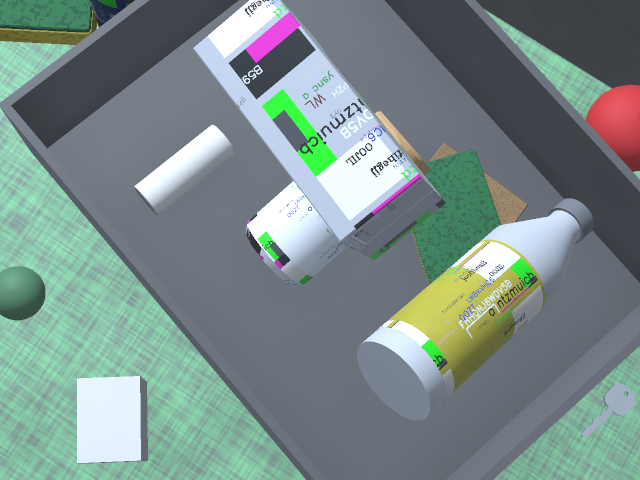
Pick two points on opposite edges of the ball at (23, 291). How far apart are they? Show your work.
Physical size ≈ 3.8 cm
Edges: (23, 267), (23, 319)
Apparent size = 319 − 267 = 52 px
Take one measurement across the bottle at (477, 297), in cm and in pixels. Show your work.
Physical size ≈ 6.0 cm
Edges: (450, 267), (512, 335)
Apparent size = √((512 − 450)² + (335 − 267)²) = 92 px
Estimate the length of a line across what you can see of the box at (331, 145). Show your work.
Physical size ≈ 18.3 cm
Edges: (229, 17), (404, 236)
Apparent size = √((404 − 229)² + (236 − 17)²) = 280 px
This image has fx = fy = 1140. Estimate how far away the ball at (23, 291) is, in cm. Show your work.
Distance from the camera = focal length × physical size / apparent size = 1140 × 3.8 / 52 = 83.3 cm
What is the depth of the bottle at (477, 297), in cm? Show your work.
Distance from the camera = focal length × physical size / apparent size = 1140 × 6.0 / 92 = 74.3 cm
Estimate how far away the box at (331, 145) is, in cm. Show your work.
Distance from the camera = focal length × physical size / apparent size = 1140 × 18.3 / 280 = 74.5 cm
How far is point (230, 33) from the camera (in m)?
0.715
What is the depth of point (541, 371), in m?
0.867
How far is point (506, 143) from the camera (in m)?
0.901
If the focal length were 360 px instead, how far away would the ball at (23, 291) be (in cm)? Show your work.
Distance from the camera = focal length × physical size / apparent size = 360 × 3.8 / 52 = 26.3 cm
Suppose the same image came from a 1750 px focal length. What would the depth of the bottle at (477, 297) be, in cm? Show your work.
Distance from the camera = focal length × physical size / apparent size = 1750 × 6.0 / 92 = 114.1 cm
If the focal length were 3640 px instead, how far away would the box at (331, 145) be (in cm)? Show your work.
Distance from the camera = focal length × physical size / apparent size = 3640 × 18.3 / 280 = 237.9 cm
